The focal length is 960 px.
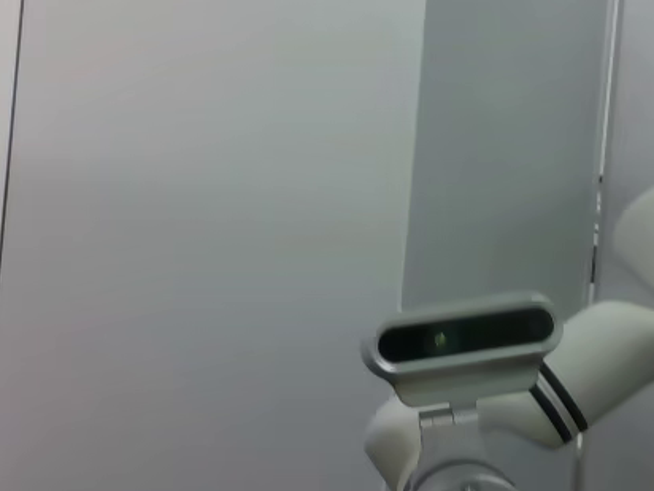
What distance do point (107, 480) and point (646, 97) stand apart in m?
0.89

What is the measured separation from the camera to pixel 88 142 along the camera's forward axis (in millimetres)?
950

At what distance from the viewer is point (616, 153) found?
136.3 cm

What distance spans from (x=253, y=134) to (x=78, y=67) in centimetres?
18.0

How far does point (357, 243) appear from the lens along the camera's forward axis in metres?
0.94

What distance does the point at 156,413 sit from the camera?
948 mm

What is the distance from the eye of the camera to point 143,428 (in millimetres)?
949

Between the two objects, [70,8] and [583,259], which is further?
[583,259]

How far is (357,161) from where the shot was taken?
3.095 ft

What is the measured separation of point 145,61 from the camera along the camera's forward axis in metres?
0.95

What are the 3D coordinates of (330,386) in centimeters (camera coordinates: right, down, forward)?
(0.4, 13.7, 94.0)

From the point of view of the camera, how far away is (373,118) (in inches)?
37.14

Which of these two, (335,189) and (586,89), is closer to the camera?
(335,189)

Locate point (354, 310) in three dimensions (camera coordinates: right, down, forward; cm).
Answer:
(2.7, 6.3, 94.2)

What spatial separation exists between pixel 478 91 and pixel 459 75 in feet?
0.12

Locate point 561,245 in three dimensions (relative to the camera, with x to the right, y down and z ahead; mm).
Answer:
(335, 0, 1374)

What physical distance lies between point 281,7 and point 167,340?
0.34 m

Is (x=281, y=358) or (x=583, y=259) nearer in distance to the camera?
(x=281, y=358)

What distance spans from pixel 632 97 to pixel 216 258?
2.347ft

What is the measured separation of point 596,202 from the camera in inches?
54.03

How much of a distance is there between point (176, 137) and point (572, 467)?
30.63 inches
